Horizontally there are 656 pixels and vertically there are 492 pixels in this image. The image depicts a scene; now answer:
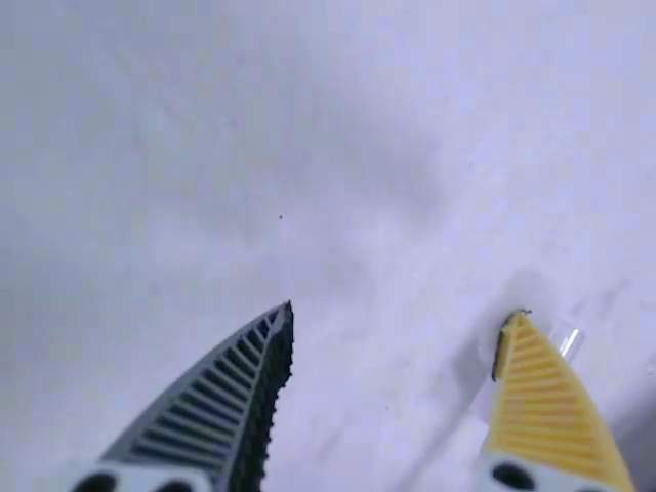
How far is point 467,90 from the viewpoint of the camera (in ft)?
0.495

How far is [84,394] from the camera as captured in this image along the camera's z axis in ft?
0.486

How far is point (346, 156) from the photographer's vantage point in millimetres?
149

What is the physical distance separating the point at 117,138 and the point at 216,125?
0.098 ft

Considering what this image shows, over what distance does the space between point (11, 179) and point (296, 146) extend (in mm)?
86

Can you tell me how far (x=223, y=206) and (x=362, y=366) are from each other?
0.070 metres

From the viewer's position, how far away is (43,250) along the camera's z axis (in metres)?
0.142

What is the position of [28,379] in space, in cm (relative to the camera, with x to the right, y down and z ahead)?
(-9.5, 4.1, 14.6)

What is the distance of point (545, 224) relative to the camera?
0.158m

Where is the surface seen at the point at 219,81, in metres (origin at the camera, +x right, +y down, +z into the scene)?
(-0.034, -0.051, 0.143)

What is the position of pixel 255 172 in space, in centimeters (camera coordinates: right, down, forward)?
(-2.4, -2.4, 14.6)

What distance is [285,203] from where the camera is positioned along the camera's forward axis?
0.148 meters

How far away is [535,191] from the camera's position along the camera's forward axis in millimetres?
156

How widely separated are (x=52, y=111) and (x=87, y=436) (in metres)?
0.102

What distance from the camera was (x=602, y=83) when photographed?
0.155m

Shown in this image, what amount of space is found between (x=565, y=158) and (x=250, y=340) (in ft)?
0.394

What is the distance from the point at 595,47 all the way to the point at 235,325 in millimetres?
150

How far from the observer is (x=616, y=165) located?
15.8 centimetres
